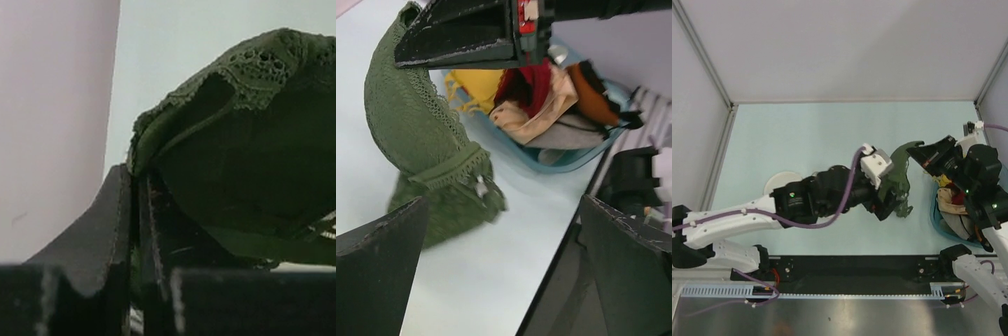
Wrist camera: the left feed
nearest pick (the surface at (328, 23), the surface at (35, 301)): The surface at (35, 301).
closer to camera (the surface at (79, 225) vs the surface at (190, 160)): The surface at (79, 225).
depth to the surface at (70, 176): 93 centimetres.
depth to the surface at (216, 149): 15 centimetres.
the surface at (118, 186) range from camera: 12 centimetres.
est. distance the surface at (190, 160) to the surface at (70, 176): 80 centimetres.
